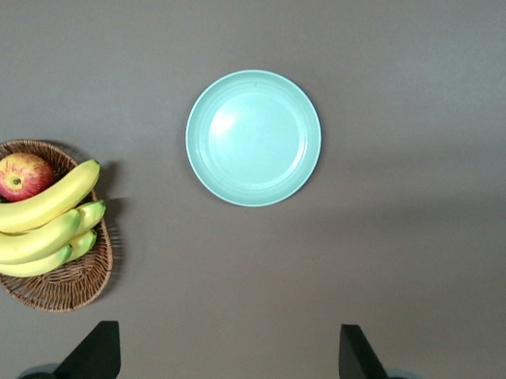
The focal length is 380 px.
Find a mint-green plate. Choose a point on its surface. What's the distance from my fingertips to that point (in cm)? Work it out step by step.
Where the fingertips would meet: at (230, 346), depth: about 16.4 cm
Mint-green plate: at (254, 137), depth: about 56.7 cm
Forward = object depth - fingertip depth = 56.7 - 16.4 = 40.3 cm
Right of the fingertips: about 1.1 cm
Down from the fingertips: about -16.4 cm
Straight-line distance = sqrt(forward^2 + right^2 + down^2) = sqrt(40.3^2 + 1.1^2 + (-16.4)^2) = 43.5 cm
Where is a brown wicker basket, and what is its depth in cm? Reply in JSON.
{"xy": [75, 283], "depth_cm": 61.5}
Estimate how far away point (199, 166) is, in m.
0.56
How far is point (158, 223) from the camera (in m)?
0.60
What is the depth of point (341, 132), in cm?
56.8
